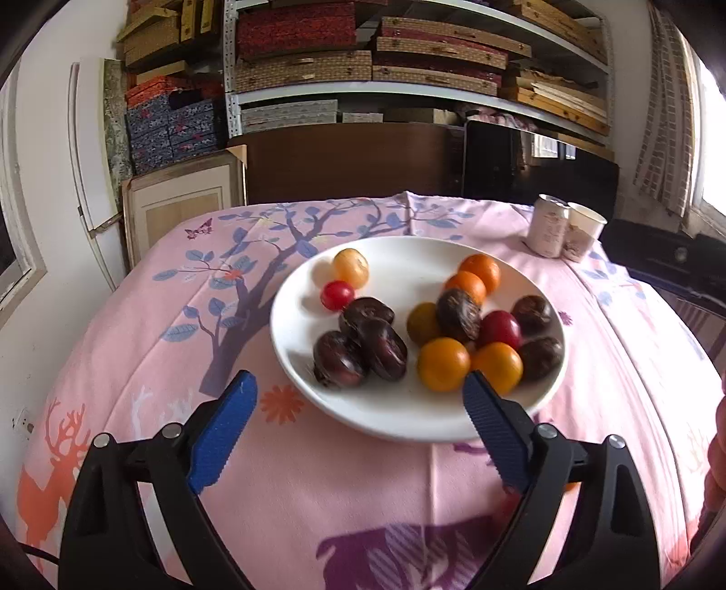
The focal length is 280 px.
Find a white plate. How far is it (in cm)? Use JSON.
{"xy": [408, 422], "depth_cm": 16.1}
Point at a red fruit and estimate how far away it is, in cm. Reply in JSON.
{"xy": [499, 328], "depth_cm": 19.1}
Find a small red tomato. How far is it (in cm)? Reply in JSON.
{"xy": [337, 295], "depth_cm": 24.8}
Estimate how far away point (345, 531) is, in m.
0.118
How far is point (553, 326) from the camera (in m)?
0.203
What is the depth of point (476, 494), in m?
0.130
